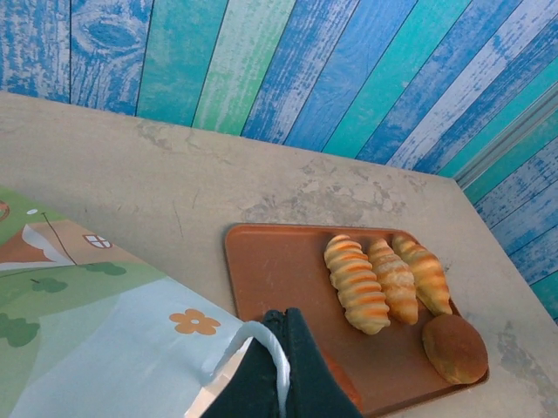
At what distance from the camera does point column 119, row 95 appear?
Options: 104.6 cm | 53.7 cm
53.7 cm
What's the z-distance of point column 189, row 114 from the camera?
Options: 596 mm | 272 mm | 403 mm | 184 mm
596 mm
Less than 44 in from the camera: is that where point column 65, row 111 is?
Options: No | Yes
Yes
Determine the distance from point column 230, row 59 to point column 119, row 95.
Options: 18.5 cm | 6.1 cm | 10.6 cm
18.5 cm
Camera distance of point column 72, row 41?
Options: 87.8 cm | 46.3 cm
46.3 cm
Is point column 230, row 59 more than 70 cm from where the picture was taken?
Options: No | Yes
No
